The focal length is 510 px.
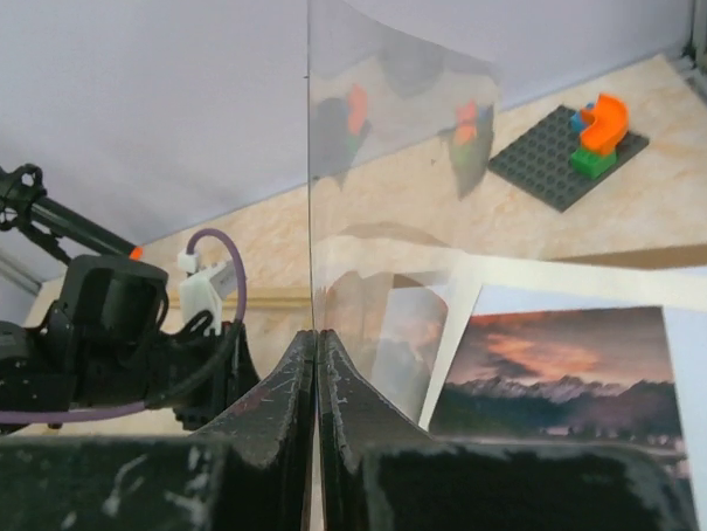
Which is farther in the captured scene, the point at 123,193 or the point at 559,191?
the point at 123,193

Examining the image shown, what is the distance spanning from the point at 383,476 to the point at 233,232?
803mm

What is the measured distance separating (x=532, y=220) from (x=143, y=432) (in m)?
0.537

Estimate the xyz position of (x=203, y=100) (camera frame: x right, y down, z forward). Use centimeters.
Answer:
(-21.7, -24.0, 72.4)

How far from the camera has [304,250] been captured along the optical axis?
0.710m

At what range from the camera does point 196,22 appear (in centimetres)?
64.5

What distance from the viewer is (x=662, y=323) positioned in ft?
1.476

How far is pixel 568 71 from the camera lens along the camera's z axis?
27.56 inches

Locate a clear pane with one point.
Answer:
(396,161)

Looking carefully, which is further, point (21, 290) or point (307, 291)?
point (21, 290)

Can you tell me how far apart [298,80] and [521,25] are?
0.987 ft

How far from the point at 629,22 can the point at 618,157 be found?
21.4cm

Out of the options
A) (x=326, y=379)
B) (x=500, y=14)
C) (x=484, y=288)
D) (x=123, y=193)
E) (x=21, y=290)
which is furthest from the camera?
(x=21, y=290)

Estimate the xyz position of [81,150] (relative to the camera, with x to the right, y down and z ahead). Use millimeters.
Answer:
(-434, -183, 782)

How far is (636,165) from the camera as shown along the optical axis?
56.8 cm

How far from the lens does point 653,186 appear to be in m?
0.543

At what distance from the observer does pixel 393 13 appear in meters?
0.641

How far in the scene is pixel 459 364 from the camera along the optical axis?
1.652ft
